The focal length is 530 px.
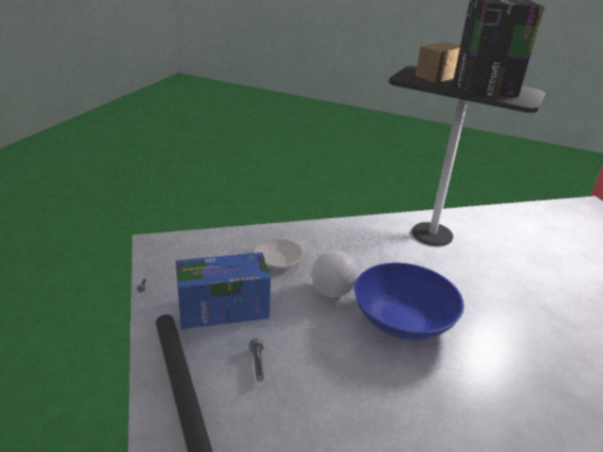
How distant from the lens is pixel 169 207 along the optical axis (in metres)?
2.763

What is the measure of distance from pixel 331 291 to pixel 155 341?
25.2cm

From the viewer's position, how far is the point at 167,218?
266.8 cm

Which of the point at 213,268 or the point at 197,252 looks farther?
the point at 197,252

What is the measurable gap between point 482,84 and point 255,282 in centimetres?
43.3

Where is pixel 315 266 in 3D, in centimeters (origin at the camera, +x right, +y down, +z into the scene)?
(2.0, 5.9, 77.9)

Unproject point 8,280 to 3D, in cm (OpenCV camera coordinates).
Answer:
(-121.1, 22.4, 219.1)

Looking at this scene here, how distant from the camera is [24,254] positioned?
234.4cm

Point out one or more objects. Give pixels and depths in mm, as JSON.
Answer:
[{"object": "box", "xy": [497, 46], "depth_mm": 740}, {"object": "bowl", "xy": [408, 300], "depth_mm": 797}]

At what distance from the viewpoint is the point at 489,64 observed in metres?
0.753

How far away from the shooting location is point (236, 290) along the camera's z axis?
0.711 meters

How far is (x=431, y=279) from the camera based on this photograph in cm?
79.5

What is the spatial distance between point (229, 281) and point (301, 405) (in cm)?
18.5

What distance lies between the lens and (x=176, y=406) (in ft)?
1.962

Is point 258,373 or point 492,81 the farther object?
point 492,81

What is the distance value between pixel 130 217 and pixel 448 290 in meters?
2.178

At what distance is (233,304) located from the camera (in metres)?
0.722

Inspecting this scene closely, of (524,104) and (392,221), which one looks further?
(392,221)
